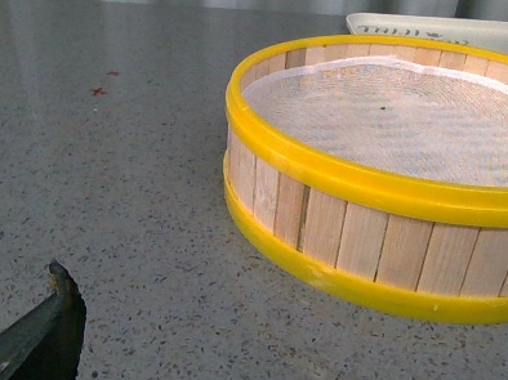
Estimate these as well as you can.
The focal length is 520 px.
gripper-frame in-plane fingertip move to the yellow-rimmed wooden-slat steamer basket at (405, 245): 54mm right, 51mm down
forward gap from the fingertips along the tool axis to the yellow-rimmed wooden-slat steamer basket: 91mm
